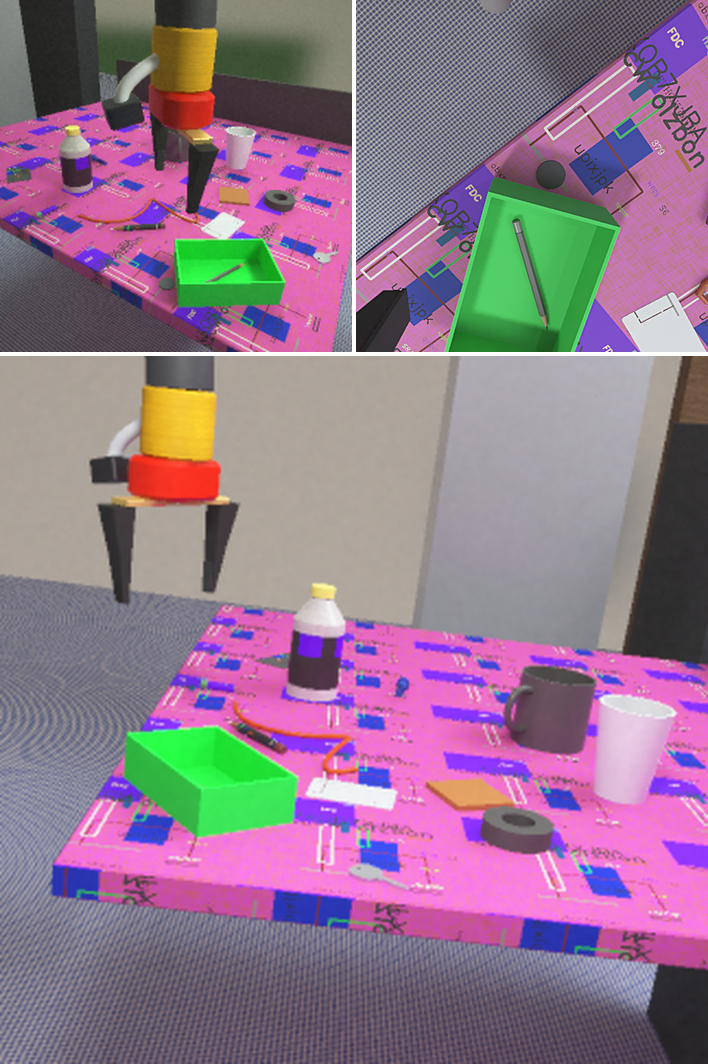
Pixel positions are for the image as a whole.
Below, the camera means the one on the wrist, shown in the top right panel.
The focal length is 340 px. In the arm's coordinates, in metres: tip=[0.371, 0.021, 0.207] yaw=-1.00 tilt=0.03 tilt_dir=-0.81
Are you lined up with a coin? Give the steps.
Coin: at (550, 174)
Spot straight below the gripper: (542, 175)
Error right in the picture ≈ 0.006 m
Error up in the picture ≈ 0.001 m
Picture right, in the arm's axes = (cos(yaw), sin(yaw)) = (cos(-1.00), sin(-1.00)) = (0.540, -0.841)
Picture up, in the arm's axes = (-sin(yaw), cos(yaw)) = (0.841, 0.540)
Move = error right × picture right + error up × picture up = 0.006 × (0.540, -0.841) + 0.001 × (0.841, 0.540) = (0.004, -0.005) m
Goal = tip + move = (0.371, 0.021) + (0.004, -0.005) = (0.375, 0.016) m
Distance to move = √(0.004² + (-0.005)²) = 0.006 m
Lined up (within 0.02 m)? 0.006 < 0.02, so yes
